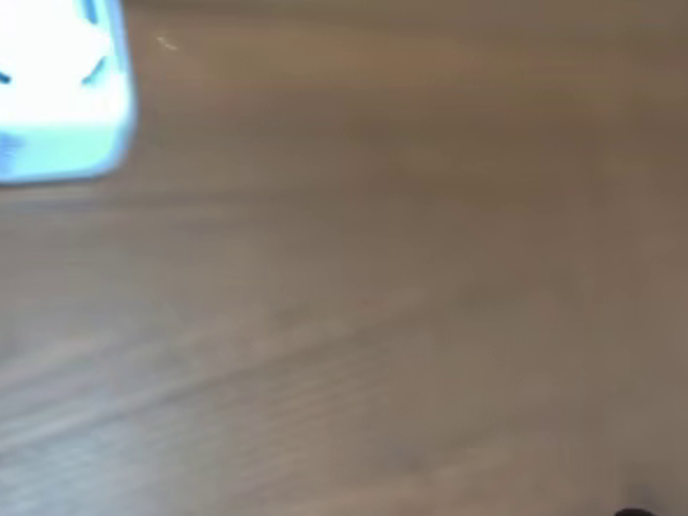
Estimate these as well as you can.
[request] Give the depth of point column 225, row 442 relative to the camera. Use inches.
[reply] Somewhere near 17.2 in.
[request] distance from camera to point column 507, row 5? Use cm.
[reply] Approximately 73.0 cm.
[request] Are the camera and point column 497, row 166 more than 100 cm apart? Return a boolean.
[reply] False
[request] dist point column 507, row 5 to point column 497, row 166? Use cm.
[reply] I'd say 16.6 cm.
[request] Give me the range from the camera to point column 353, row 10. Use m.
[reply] 0.657 m, roughly.
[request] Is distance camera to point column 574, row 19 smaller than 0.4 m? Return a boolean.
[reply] False
